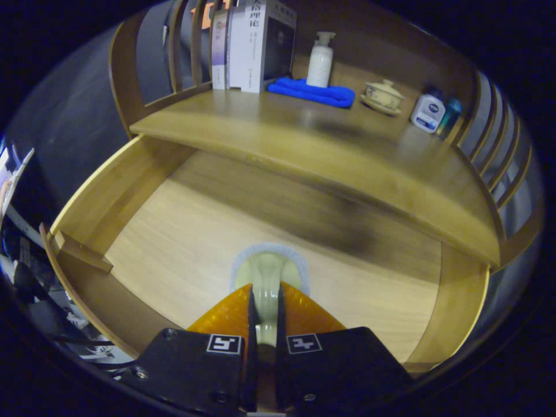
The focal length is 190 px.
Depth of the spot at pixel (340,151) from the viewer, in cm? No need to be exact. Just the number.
16
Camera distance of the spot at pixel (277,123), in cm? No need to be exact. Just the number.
18
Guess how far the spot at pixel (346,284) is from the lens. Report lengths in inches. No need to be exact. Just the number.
7
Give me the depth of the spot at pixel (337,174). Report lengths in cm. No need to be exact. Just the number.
13
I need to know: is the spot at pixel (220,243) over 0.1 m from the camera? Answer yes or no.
Yes
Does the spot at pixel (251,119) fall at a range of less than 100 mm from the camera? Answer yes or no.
No
